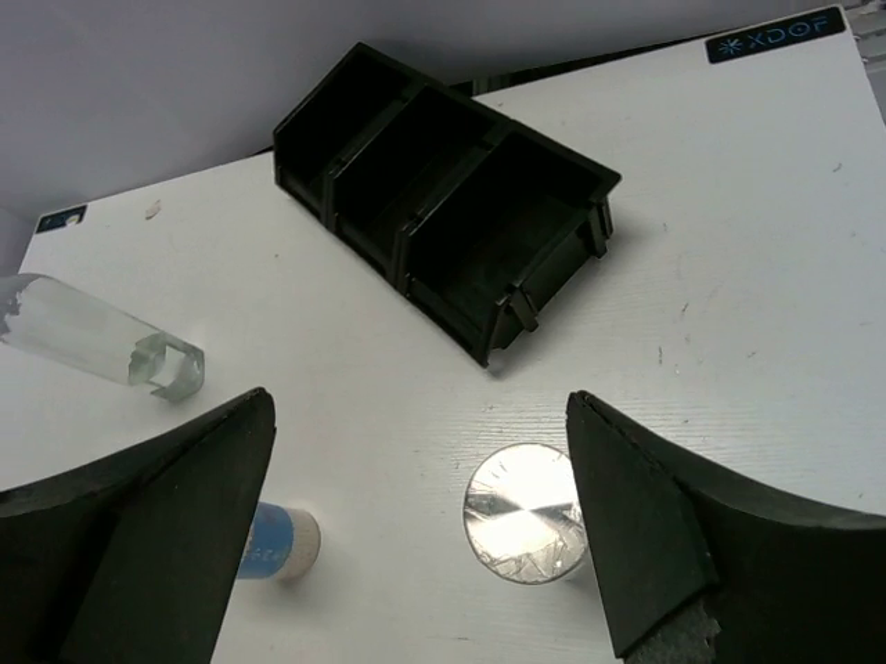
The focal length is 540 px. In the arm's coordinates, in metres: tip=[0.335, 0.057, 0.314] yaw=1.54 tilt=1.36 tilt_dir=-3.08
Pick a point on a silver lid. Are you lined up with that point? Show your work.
Silver lid: pixel (523, 526)
Where the gripper would land if it went straight down: (540, 494)
Gap right in the picture ≈ -0.010 m
Gap up in the picture ≈ -0.015 m
Picture right, in the arm's axes = (cos(yaw), sin(yaw)) = (cos(1.54), sin(1.54)) = (0.031, 1.000)
Picture up, in the arm's axes = (-sin(yaw), cos(yaw)) = (-1.000, 0.031)
Move = gap right × picture right + gap up × picture up = -0.010 × (0.031, 1.000) + (-0.015) × (-1.000, 0.031) = (0.015, -0.010) m
Target = tip + move = (0.335, 0.057) + (0.015, -0.010) = (0.350, 0.047) m
Length of the move = √(0.015² + (-0.010)²) = 0.018 m
Lined up (within 0.02 m)? 0.018 < 0.02, so yes
